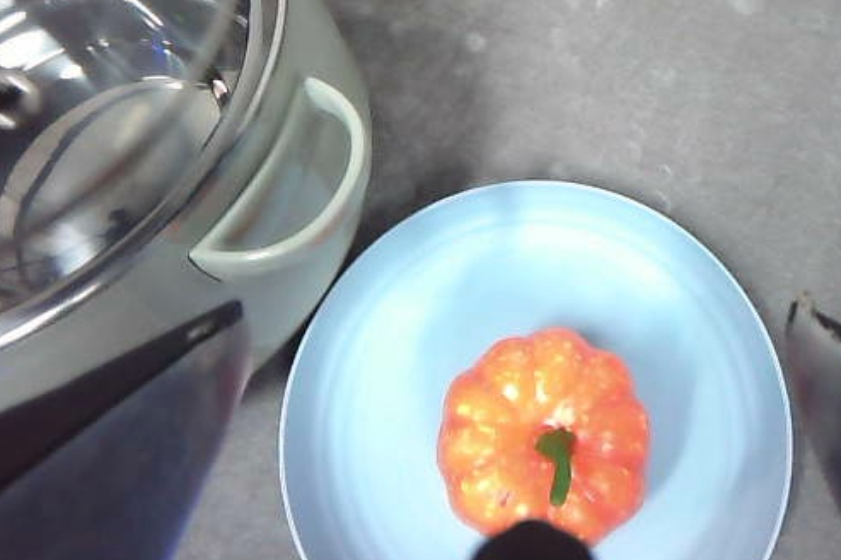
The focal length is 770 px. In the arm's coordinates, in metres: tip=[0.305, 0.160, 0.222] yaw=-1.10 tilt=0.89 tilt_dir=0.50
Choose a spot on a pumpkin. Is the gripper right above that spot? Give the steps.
Pumpkin: pixel (545, 437)
Spot straight below the gripper: (530, 468)
Offset right in the image ≈ 0.005 m
Offset up in the image ≈ 0.010 m
Image right, in the arm's axes = (cos(yaw), sin(yaw)) = (cos(-1.10), sin(-1.10)) = (0.454, -0.891)
Image up, in the arm's axes = (-sin(yaw), cos(yaw)) = (0.891, 0.454)
Move = offset right × image right + offset up × image up = 0.005 × (0.454, -0.891) + 0.010 × (0.891, 0.454) = (0.011, 0.000) m
Target = tip + move = (0.305, 0.160) + (0.011, 0.000) = (0.316, 0.160) m
Distance to move = √(0.011² + 0.000²) = 0.011 m
Lined up (within 0.02 m)? 0.011 < 0.02, so yes
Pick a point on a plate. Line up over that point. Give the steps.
Plate: pixel (389, 349)
Spot straight below the gripper: (530, 468)
Offset right in the image ≈ -0.064 m
Offset up in the image ≈ 0.058 m
Image right, in the arm's axes = (cos(yaw), sin(yaw)) = (cos(-1.10), sin(-1.10)) = (0.454, -0.891)
Image up, in the arm's axes = (-sin(yaw), cos(yaw)) = (0.891, 0.454)
Move = offset right × image right + offset up × image up = -0.064 × (0.454, -0.891) + 0.058 × (0.891, 0.454) = (0.023, 0.083) m
Target = tip + move = (0.305, 0.160) + (0.023, 0.083) = (0.328, 0.243) m
Distance to move = √(0.023² + 0.083²) = 0.086 m
Lined up before moving (within 0.02 m)? 0.086 ≥ 0.02, so no
